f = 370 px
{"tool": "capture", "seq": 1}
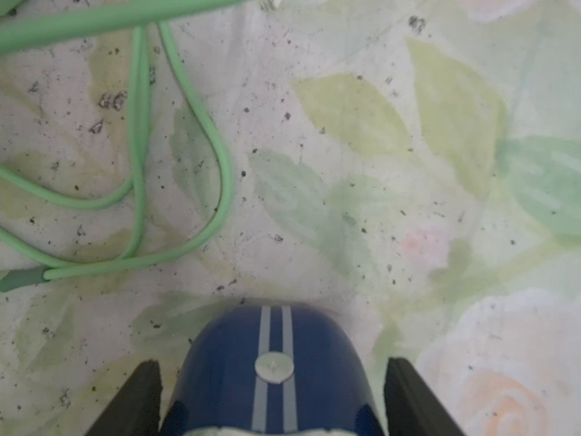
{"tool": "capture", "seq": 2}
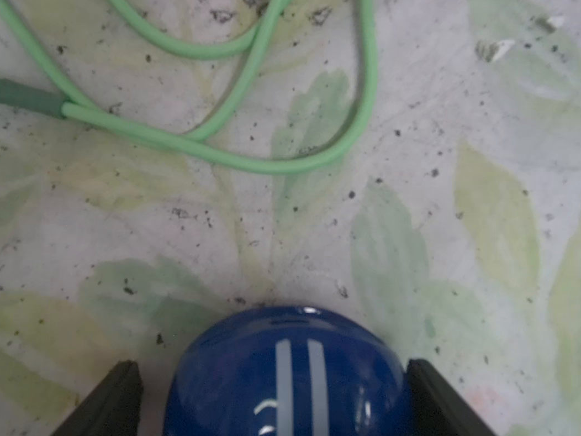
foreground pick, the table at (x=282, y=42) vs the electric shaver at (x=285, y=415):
The electric shaver
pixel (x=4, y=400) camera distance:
3.8 in
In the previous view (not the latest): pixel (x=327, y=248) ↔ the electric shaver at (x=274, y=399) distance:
2.4 in
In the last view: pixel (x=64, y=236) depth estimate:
3.8 in
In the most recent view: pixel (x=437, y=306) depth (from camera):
4.3 in
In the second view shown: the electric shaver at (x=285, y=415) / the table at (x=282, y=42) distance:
3.4 in
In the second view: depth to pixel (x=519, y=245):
4.4 in
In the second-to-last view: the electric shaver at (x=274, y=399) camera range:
3.3 in
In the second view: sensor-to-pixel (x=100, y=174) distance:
3.8 in
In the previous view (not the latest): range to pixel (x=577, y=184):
4.9 in
